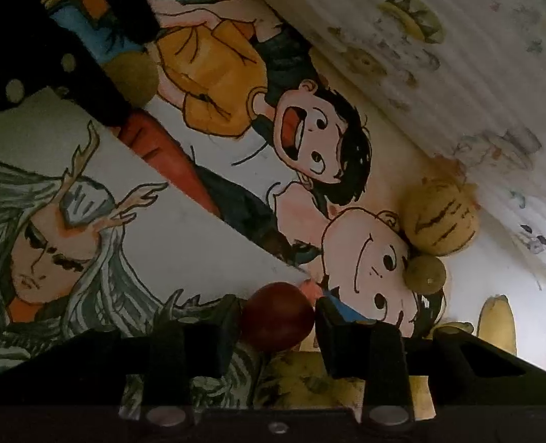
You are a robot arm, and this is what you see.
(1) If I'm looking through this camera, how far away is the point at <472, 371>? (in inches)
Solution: 2.6
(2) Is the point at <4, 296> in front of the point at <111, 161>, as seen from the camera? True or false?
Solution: true
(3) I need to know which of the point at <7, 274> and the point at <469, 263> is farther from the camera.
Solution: point at <469, 263>
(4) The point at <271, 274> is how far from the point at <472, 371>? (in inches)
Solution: 5.1
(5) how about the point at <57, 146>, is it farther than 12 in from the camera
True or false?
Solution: false
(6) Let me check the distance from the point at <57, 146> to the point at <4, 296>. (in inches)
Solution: 2.4
